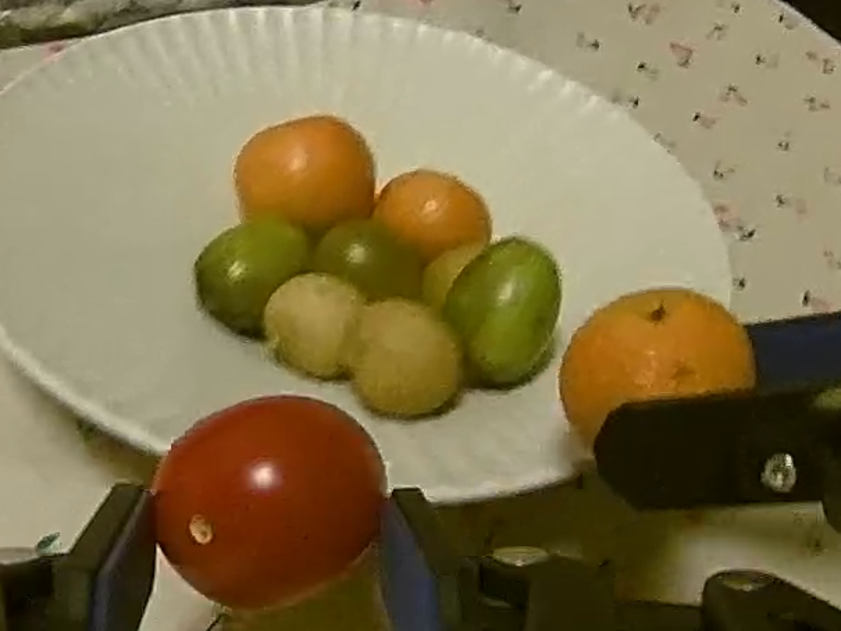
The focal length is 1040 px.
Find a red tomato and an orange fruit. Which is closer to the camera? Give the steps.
Red tomato: pixel (270, 489), depth: about 14.4 cm
Orange fruit: pixel (309, 170), depth: about 28.6 cm
Compare the depths: 14.4 < 28.6
Closer: red tomato
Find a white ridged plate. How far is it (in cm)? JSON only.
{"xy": [92, 182], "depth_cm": 29.3}
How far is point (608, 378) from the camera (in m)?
0.18
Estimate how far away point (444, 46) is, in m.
0.35
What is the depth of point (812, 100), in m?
0.42
